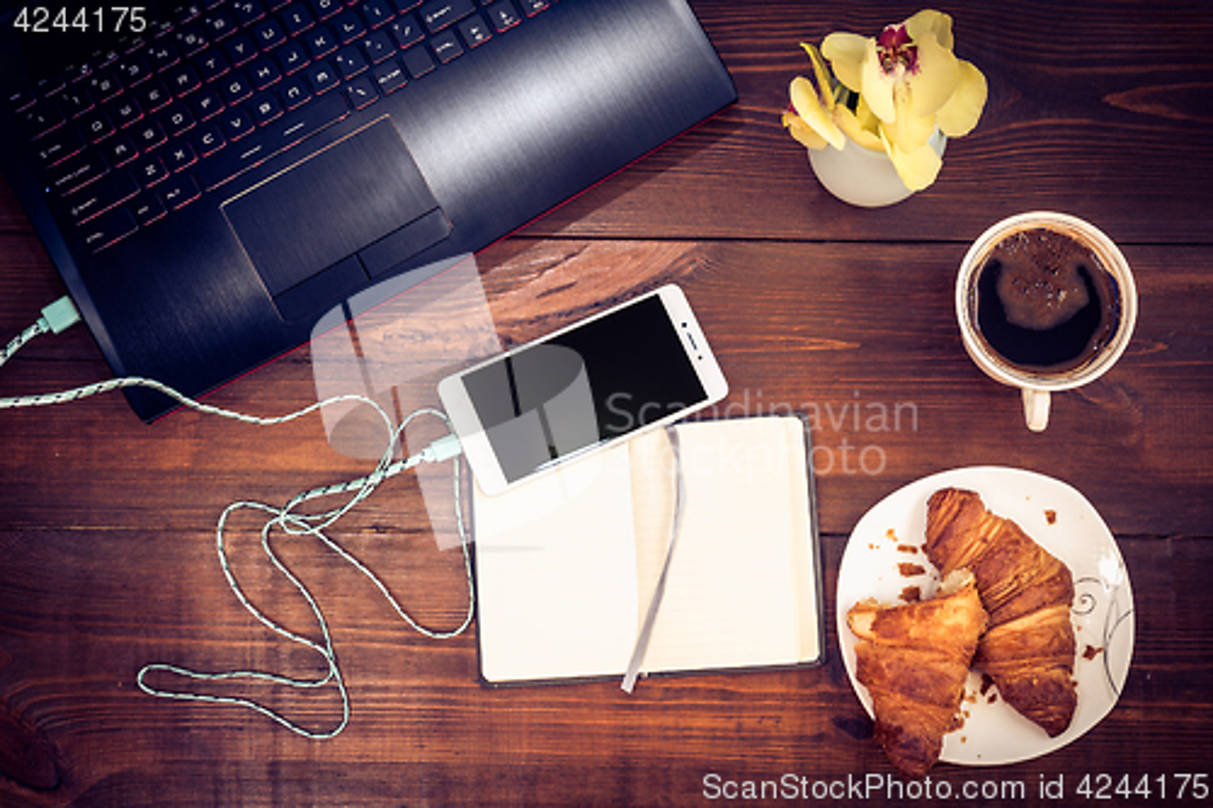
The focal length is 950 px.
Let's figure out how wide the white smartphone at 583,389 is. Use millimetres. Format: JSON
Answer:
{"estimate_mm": 72}
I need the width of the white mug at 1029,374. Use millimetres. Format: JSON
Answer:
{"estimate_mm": 96}
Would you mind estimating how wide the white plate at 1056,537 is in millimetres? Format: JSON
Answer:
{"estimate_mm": 172}
